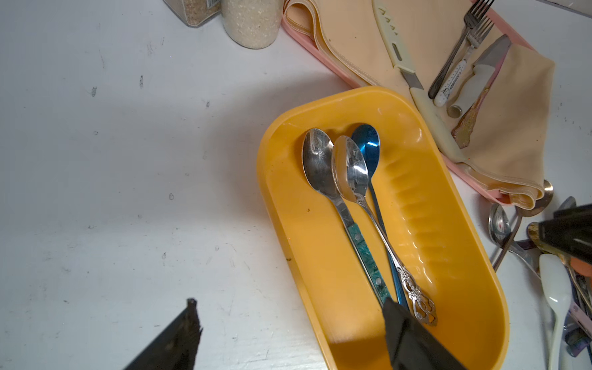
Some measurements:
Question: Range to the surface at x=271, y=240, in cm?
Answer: I'd say 21.9 centimetres.

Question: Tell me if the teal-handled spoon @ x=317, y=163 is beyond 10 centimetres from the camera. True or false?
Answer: true

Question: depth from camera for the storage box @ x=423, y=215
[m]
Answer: I'd say 0.239 metres.

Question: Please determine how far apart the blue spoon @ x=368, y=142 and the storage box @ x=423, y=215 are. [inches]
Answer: Best guess: 3.7 inches.

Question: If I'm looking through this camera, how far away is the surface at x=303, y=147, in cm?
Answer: I'd say 21.7 centimetres.

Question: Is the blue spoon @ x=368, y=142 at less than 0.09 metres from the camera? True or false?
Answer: false

